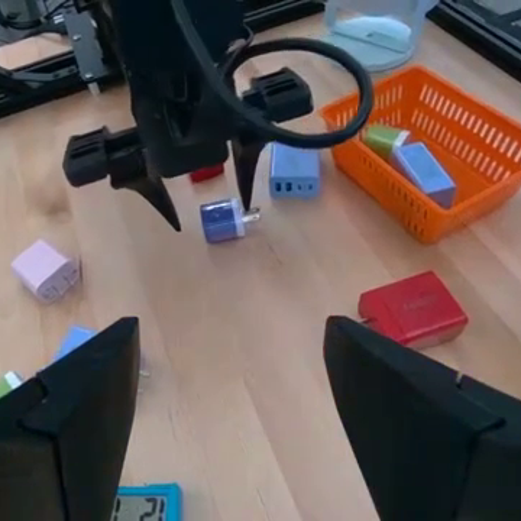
In a left-to-right mirrored copy of this picture, which half holds the part of the orange bin located at (489, 151): left or right?
Options: right | left
left

If this photo were printed on thin paper and viewed from the front, which side would the orange bin located at (489, 151) be on, left or right?
Options: right | left
right

